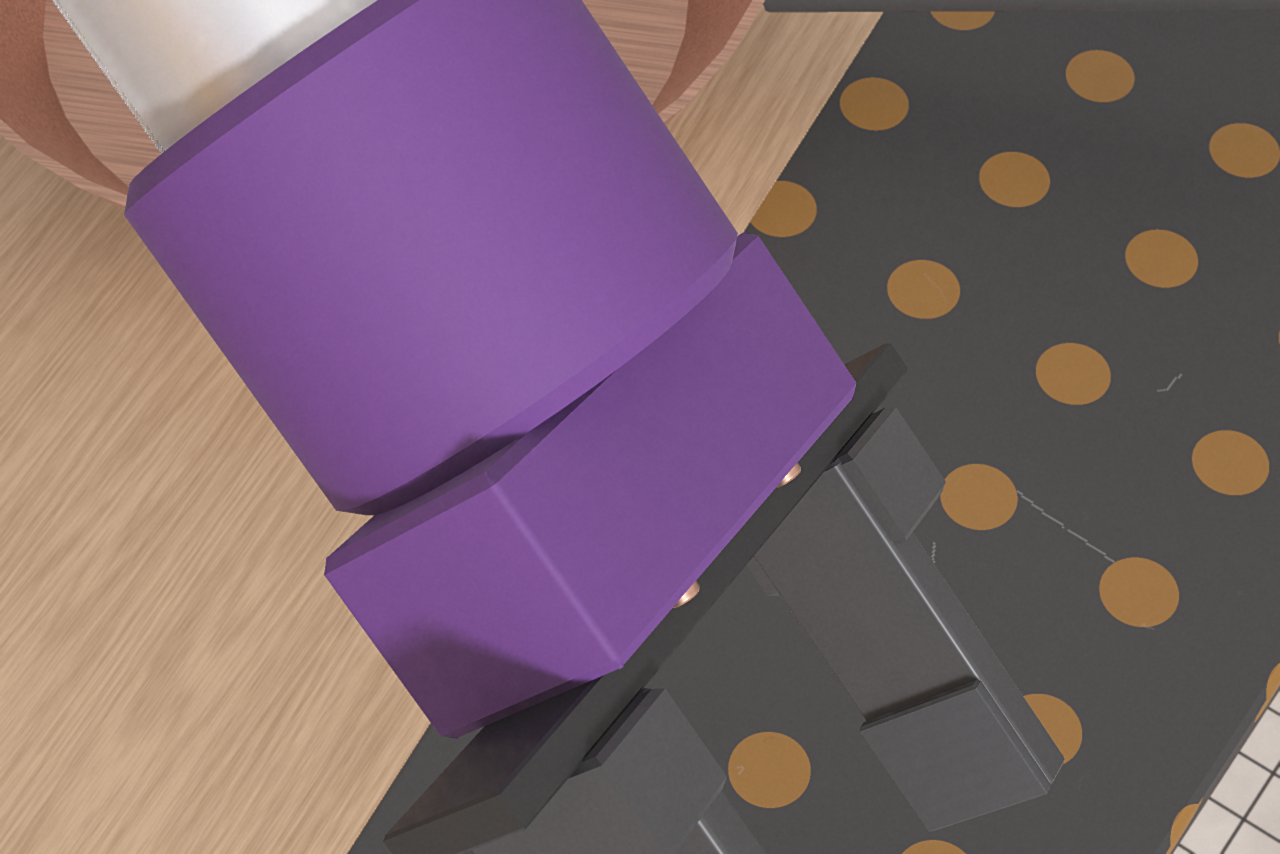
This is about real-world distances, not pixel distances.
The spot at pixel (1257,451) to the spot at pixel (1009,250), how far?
86 mm.
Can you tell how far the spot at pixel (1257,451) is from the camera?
585 mm.
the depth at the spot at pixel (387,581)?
301 mm.
